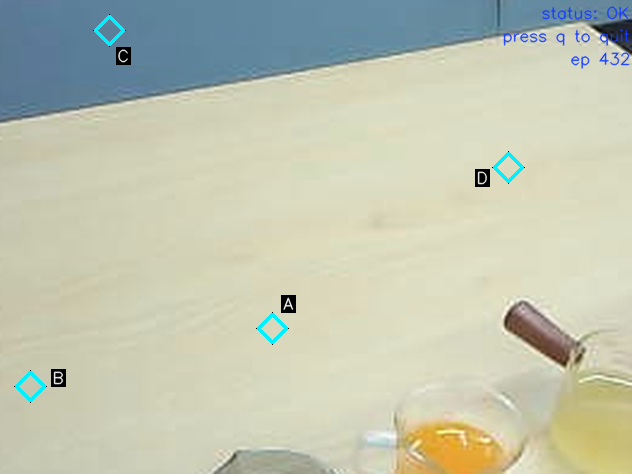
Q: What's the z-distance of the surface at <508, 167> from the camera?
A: Maybe 780mm.
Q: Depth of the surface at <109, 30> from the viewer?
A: I'd estimate 2051mm.
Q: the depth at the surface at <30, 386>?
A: It's about 569mm away.
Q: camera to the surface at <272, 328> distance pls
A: Its depth is about 620mm.
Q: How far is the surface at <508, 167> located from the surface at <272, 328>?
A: About 250mm, straight-line.
